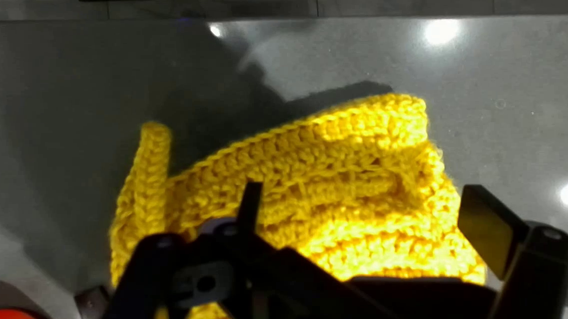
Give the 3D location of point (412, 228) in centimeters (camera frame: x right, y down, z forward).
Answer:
(6.6, 3.5, 18.6)

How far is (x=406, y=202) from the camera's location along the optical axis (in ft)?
0.626

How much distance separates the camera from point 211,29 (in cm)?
20.5

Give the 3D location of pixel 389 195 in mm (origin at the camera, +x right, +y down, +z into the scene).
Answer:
(56, 19, 192)

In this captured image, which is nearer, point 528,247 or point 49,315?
point 528,247

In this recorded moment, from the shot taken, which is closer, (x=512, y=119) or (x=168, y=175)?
(x=168, y=175)

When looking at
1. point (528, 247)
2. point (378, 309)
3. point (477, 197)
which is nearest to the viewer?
point (378, 309)

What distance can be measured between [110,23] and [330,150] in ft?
0.442

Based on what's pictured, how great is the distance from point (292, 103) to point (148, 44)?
8.5cm

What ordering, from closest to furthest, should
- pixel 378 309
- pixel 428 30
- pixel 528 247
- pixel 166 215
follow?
1. pixel 378 309
2. pixel 528 247
3. pixel 166 215
4. pixel 428 30

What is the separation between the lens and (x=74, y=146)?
7.90 inches

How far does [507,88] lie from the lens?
0.756ft

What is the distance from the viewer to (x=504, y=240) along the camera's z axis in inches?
4.96

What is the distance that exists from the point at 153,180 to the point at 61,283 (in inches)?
3.60

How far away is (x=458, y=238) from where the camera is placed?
0.613 ft

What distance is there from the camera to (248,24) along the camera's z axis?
0.208 m

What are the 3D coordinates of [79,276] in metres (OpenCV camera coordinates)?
(-0.112, 0.065, 0.206)

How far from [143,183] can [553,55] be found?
0.855 feet

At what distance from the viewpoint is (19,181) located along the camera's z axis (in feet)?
0.651

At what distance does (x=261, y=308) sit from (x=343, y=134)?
4.33 inches

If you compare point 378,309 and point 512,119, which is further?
point 512,119

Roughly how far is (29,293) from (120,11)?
990mm

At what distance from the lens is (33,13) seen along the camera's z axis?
0.991 metres
